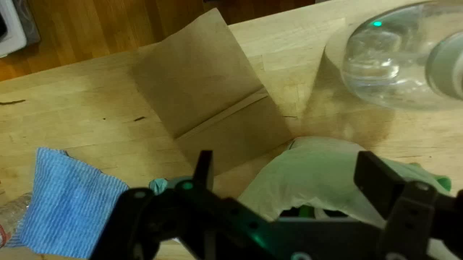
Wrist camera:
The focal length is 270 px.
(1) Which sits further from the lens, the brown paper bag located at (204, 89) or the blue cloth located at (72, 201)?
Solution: blue cloth
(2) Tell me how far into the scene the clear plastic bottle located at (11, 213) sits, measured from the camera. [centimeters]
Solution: 46.8
